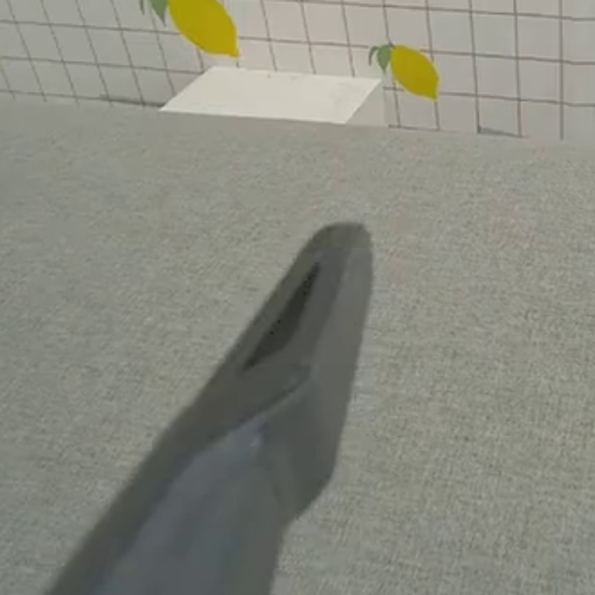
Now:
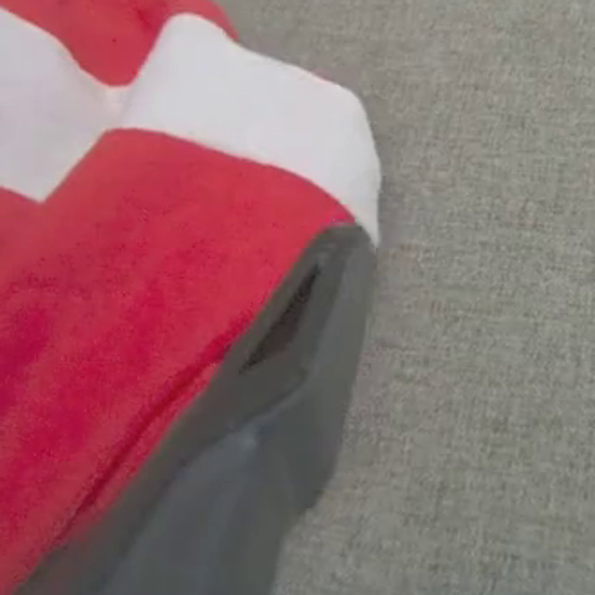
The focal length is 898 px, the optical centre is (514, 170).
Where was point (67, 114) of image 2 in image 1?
hidden
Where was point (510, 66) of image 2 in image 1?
[492, 424]
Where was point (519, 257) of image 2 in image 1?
[492, 583]
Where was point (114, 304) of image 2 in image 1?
out of view
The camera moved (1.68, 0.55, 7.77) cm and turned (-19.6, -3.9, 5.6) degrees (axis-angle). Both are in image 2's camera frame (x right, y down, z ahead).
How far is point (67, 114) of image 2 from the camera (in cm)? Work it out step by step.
Match in image 1: hidden, so can't triangulate
Depth: about 18.0 cm
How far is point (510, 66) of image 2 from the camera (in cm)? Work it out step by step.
Match in image 1: (492, 424)
Lens distortion: small
Without the rotation = (492, 424) rotated by (19.6, 3.9, -5.6) degrees = (563, 109)
Shift in x = 563 - 510 = 53 px
Pixels from centre = 563 - 514 = 49 px
Depth = (focal length * move right - pixels from centre * move ahead) / shift = (898 * 1.68 - 49 * 7.77) / 53 = (1508.64 - 380.73) / 53 = 1127.91 / 53 = 21.3 cm
